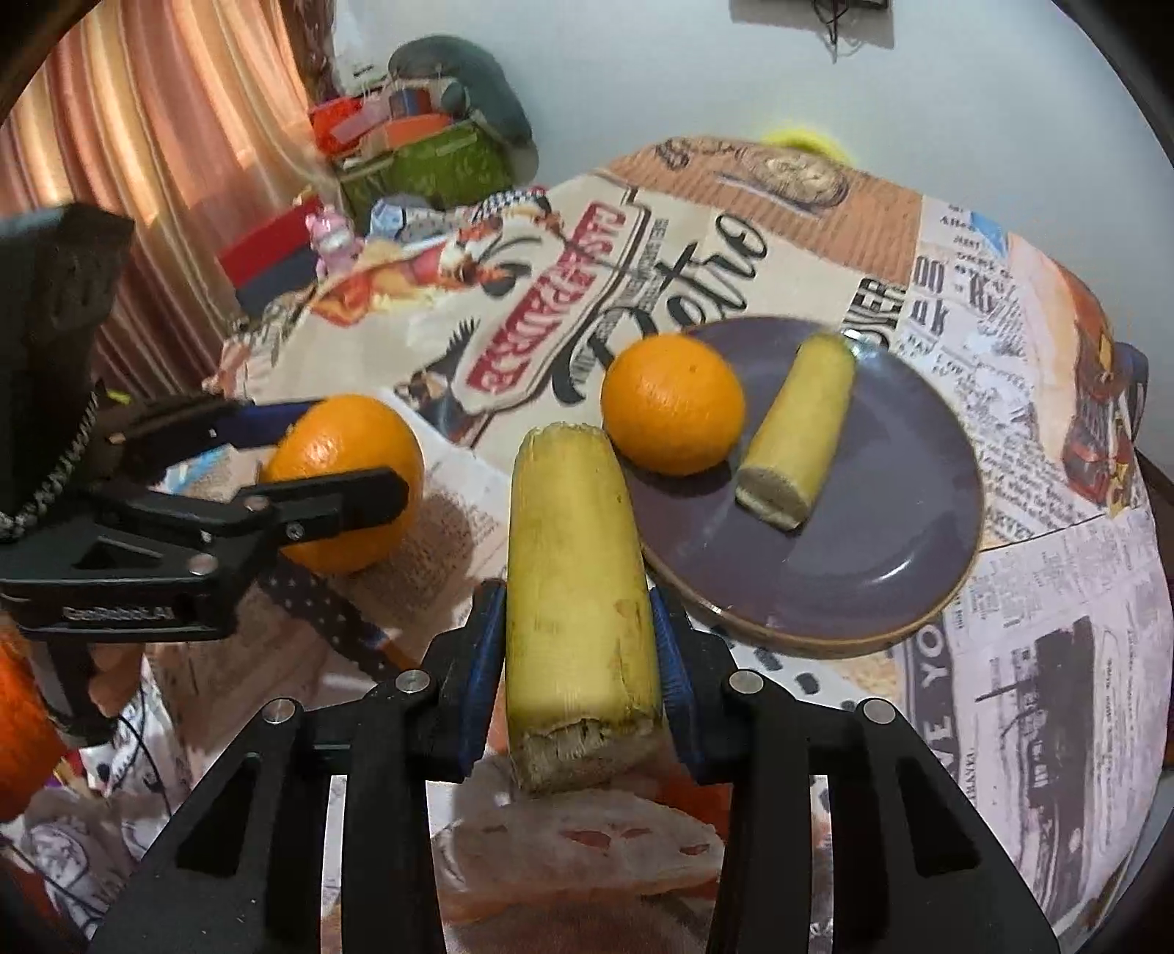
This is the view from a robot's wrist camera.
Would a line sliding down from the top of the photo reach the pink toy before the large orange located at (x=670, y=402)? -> Yes.
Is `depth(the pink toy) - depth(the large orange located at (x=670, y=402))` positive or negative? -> Positive.
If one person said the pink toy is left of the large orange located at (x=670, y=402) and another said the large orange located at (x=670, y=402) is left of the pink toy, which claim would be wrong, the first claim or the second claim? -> The second claim.
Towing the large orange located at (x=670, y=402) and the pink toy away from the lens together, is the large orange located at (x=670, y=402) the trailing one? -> Yes.
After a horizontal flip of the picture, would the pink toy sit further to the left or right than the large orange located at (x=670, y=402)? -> Right.
